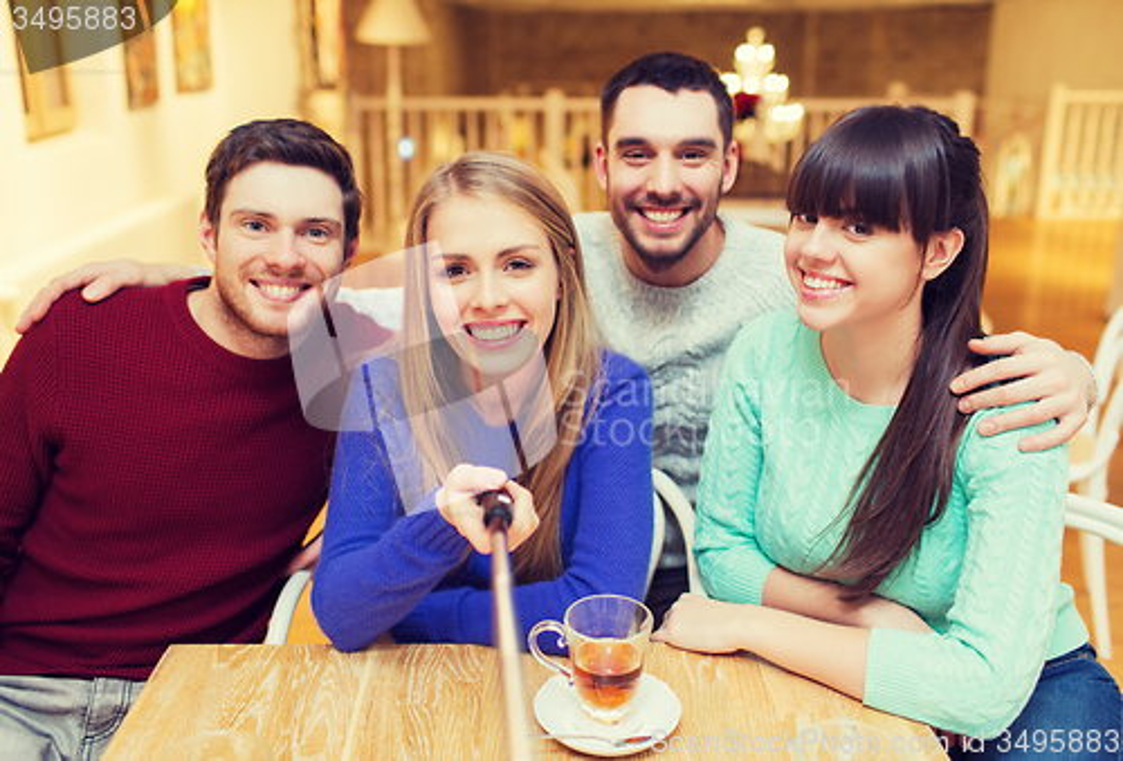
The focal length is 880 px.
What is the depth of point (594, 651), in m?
0.843
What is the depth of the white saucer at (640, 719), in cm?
83.6
